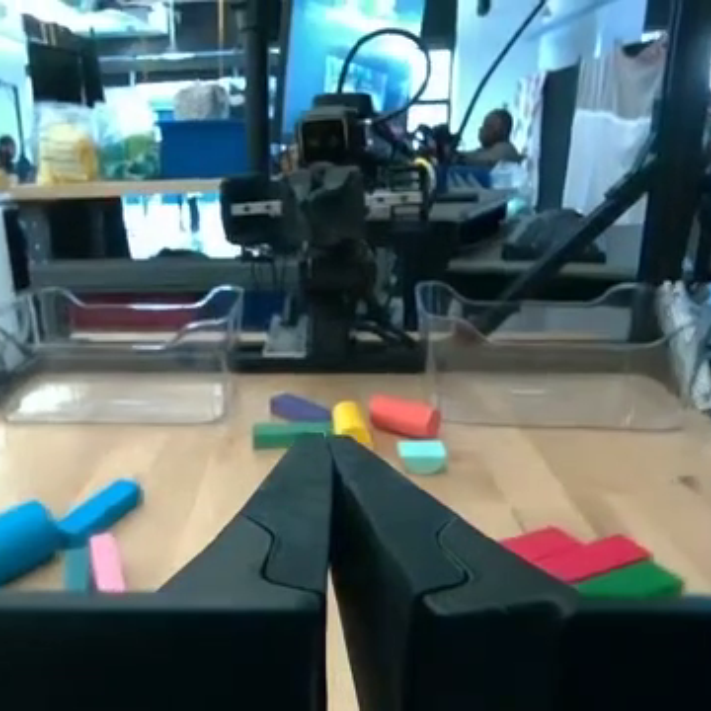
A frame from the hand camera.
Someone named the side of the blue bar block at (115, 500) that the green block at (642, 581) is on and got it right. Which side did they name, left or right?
right
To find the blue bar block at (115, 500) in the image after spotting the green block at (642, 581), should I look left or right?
left
